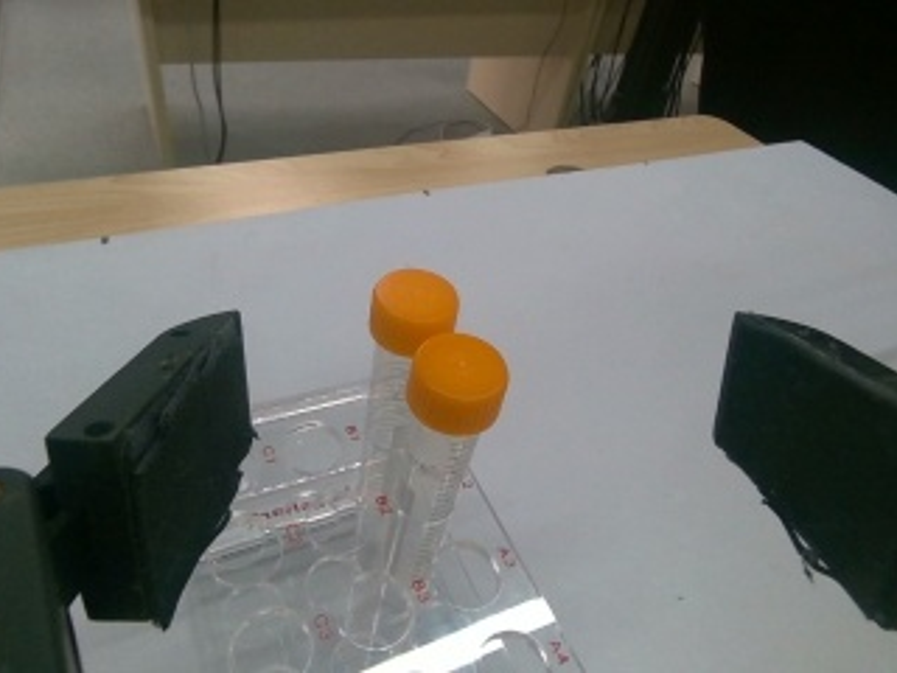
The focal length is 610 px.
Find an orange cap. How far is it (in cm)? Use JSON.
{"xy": [458, 368], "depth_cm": 12.8}
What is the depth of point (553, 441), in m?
0.273
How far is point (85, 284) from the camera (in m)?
0.305
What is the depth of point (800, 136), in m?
1.184
